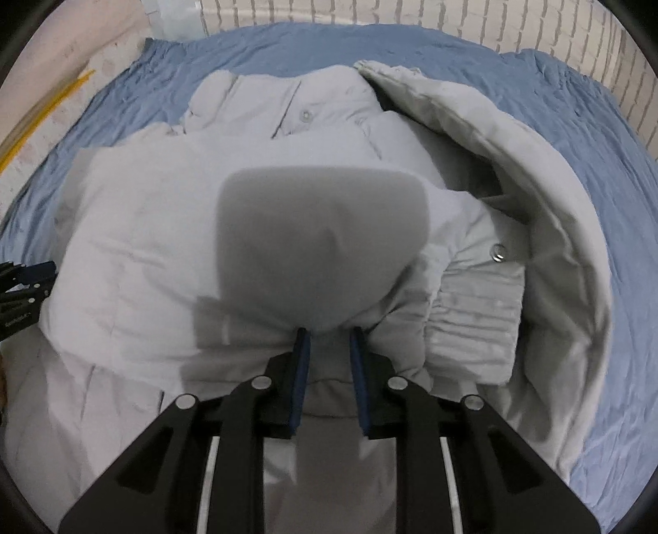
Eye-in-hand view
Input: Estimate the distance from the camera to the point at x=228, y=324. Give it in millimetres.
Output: Around 99 millimetres.
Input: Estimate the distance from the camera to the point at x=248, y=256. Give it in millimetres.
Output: Around 105 millimetres.
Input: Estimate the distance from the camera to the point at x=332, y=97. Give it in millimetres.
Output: Around 177 millimetres.
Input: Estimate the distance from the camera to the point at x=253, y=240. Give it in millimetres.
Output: Around 106 millimetres.
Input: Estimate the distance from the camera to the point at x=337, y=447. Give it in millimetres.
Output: Around 82 millimetres.
